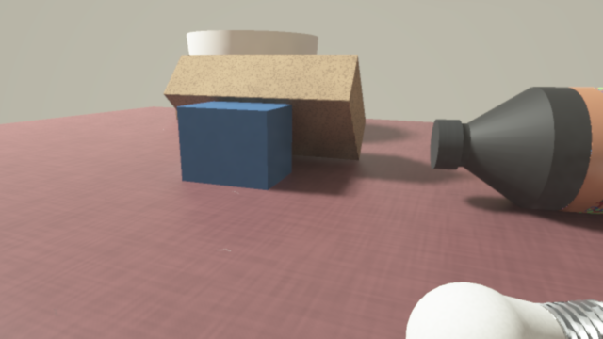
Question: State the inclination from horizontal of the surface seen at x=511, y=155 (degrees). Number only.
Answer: 90

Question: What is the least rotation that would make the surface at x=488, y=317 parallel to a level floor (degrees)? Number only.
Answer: 27

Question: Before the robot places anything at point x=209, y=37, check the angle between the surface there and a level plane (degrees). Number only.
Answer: 86

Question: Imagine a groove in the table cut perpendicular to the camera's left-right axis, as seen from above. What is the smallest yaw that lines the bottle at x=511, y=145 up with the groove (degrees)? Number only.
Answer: 80

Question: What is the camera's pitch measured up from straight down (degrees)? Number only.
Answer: 75

